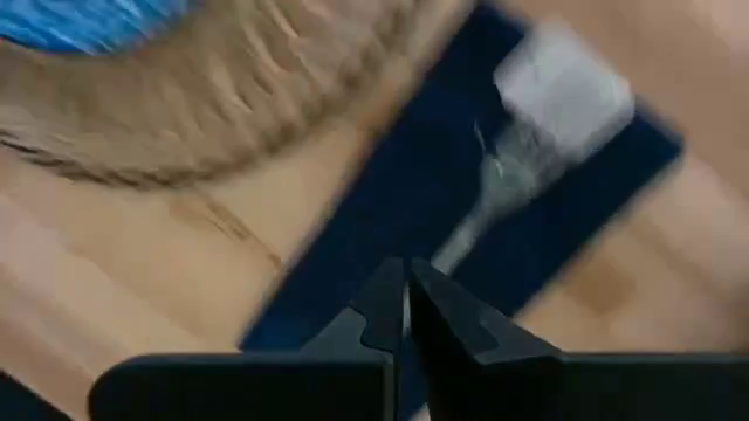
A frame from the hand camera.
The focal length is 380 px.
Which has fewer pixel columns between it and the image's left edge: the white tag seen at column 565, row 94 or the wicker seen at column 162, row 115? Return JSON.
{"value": "the wicker"}
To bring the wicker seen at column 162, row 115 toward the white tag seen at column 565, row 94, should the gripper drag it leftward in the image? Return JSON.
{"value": "no"}
